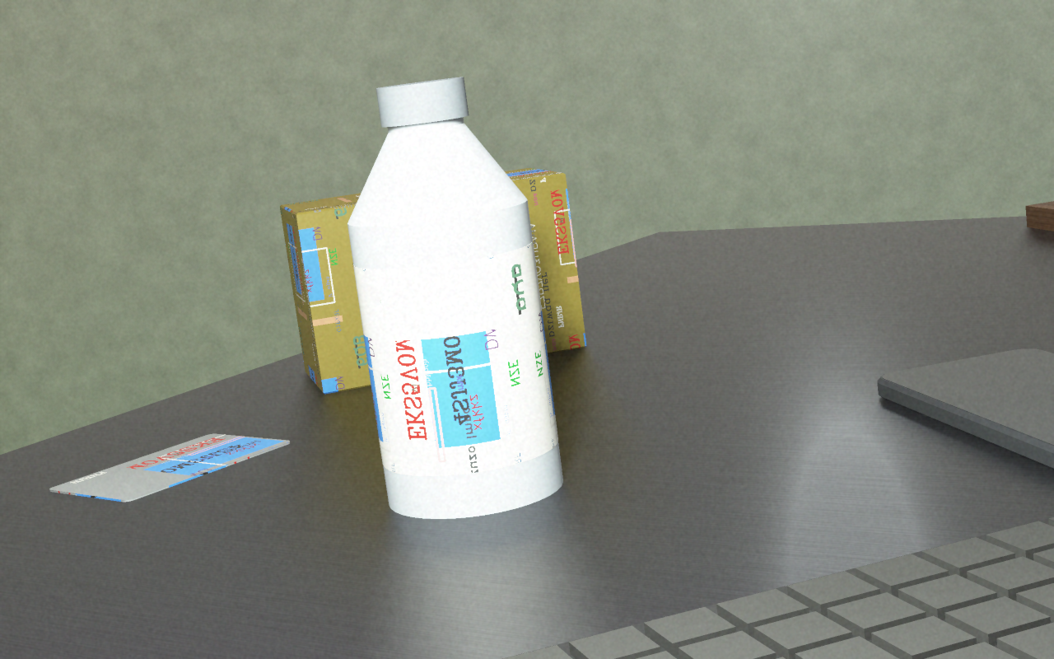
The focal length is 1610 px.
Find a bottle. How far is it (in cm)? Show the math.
Pixel: (451, 316)
Edges: (419, 82), (478, 515)
Size in the image = sqrt((478 - 419)^2 + (515 - 82)^2) = 437 px
True size ≈ 14.5 cm
Distance = focal length * true size / size in the image = 1610 * 14.5 / 437 = 53.4 cm
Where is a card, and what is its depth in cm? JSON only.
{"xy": [168, 467], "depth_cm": 66.3}
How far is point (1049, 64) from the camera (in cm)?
347.8
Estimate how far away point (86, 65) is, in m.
3.876
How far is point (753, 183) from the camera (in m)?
3.642
